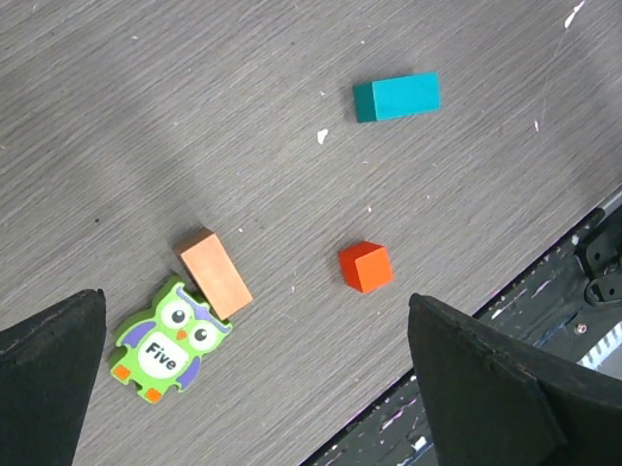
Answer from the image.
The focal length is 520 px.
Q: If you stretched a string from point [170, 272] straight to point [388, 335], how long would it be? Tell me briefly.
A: approx 0.173m
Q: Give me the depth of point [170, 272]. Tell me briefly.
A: Roughly 0.317m.
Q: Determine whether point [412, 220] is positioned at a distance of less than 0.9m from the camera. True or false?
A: true
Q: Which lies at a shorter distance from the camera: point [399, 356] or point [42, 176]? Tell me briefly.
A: Point [42, 176], by the look of it.
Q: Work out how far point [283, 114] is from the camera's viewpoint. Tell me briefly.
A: 0.333m or so.
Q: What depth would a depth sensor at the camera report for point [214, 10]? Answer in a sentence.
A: I'd estimate 0.304m.
